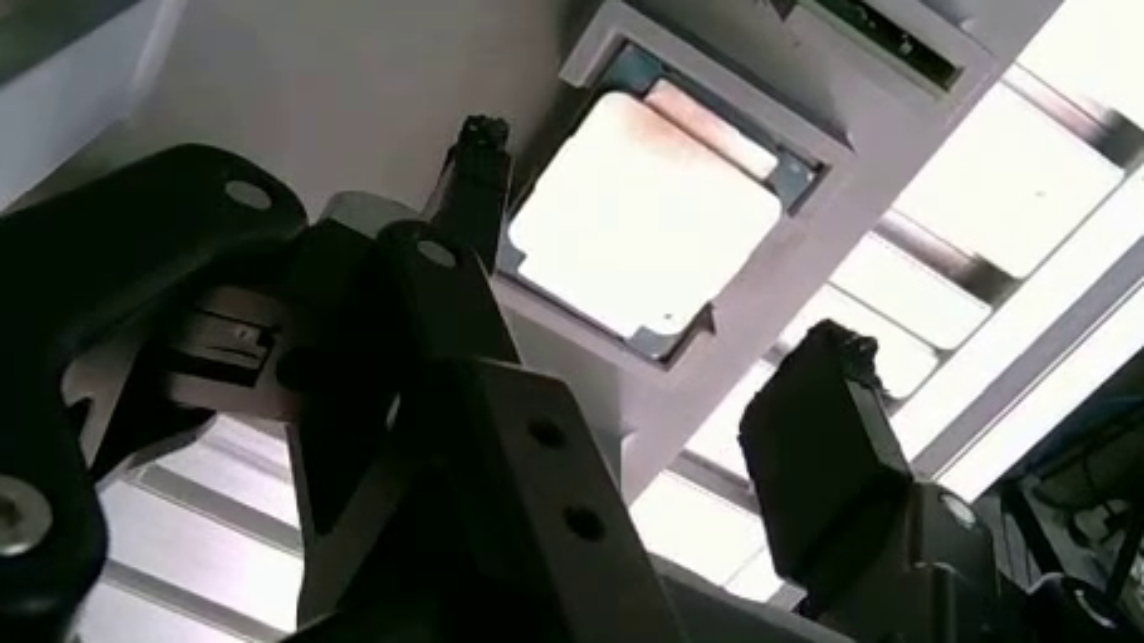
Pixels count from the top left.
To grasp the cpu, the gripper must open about 4.3 cm.
